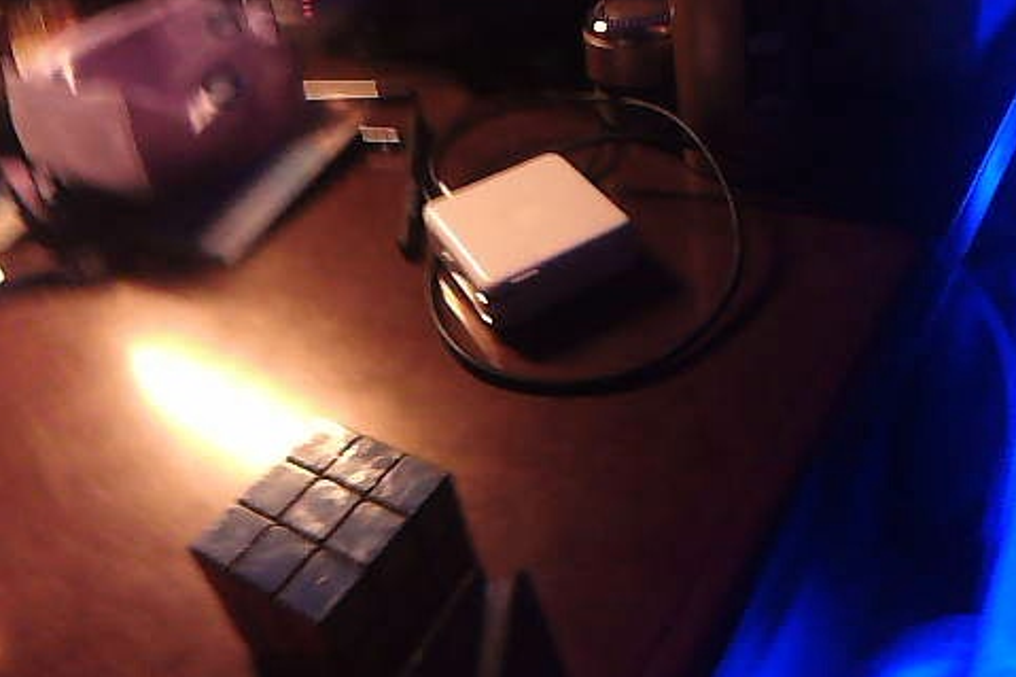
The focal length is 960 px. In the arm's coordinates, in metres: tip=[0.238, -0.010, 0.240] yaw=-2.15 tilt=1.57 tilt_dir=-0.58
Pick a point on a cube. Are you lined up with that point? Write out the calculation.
Cube: pixel (334, 546)
Going straight down, the gripper lands: below the picture
Error right in the picture ≈ -0.087 m
Error up in the picture ≈ 0.126 m
Picture right, in the arm's axes = (cos(yaw), sin(yaw)) = (cos(-2.15), sin(-2.15)) = (-0.547, -0.837)
Picture up, in the arm's axes = (-sin(yaw), cos(yaw)) = (0.837, -0.547)
Move = error right × picture right + error up × picture up = -0.087 × (-0.547, -0.837) + 0.126 × (0.837, -0.547) = (0.153, 0.004) m
New position = tip + move = (0.238, -0.010) + (0.153, 0.004) = (0.391, -0.006) m
Length of the move = √(0.153² + 0.004²) = 0.153 m
Lined up (within 0.02 m)? 0.153 ≥ 0.02, so no
